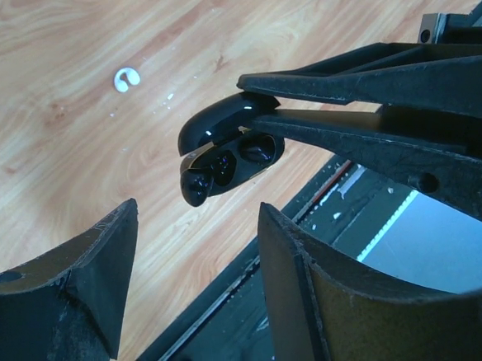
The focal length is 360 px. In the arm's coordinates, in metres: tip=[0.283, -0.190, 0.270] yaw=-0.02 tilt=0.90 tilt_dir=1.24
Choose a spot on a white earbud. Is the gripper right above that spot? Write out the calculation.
White earbud: pixel (131, 74)
Spot straight below the gripper: (189, 204)
Error right in the picture: about 0.019 m (measured in the arm's xy plane; from this camera angle, the point appears left of the landing spot)
Error up in the picture: about 0.103 m
Picture right, in the arm's axes = (cos(yaw), sin(yaw)) = (cos(-0.02), sin(-0.02)) = (1.000, -0.020)
Picture up, in the arm's axes = (-sin(yaw), cos(yaw)) = (0.020, 1.000)
Move = error right * picture right + error up * picture up = 0.019 * (1.000, -0.020) + 0.103 * (0.020, 1.000) = (0.021, 0.103) m
Goal = tip + move = (0.283, -0.190) + (0.021, 0.103) = (0.304, -0.087) m
Length of the move = sqrt(0.021^2 + 0.103^2) = 0.105 m
Lined up (within 0.02 m)? 0.105 >= 0.02, so no
